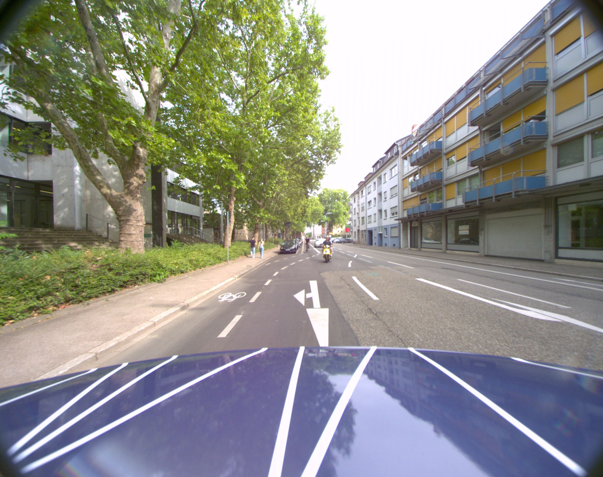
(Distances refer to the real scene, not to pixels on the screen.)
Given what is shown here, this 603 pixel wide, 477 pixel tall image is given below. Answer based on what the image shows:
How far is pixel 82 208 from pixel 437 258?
81.6 feet

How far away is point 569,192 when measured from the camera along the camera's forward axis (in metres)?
9.91

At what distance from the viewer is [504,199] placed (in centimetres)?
1187

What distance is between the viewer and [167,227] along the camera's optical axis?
21.4 meters

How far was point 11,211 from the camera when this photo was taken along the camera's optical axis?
47.2 feet

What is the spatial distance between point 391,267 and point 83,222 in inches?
756

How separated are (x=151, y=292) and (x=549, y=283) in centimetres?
1339

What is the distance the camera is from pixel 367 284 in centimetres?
736

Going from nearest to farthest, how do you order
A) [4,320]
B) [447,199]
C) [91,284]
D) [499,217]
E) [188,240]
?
[4,320], [91,284], [499,217], [447,199], [188,240]

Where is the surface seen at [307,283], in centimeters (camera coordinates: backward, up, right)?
(-777, -157, 16)

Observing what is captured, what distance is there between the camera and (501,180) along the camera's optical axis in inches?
531

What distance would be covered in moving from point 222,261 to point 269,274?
398cm

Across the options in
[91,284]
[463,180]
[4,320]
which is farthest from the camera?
[463,180]

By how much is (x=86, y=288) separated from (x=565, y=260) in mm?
18405

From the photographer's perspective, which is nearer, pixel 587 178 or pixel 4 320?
pixel 4 320

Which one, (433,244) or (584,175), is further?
(433,244)

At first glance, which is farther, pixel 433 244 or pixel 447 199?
pixel 433 244

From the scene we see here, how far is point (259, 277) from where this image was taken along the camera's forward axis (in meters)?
9.46

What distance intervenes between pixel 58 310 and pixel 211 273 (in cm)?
597

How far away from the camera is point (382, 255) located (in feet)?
63.8

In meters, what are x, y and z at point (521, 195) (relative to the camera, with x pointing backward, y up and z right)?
(-10.89, 2.34, 11.23)

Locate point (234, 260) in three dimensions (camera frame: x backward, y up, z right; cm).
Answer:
(-1454, -136, -469)

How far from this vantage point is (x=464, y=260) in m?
14.4
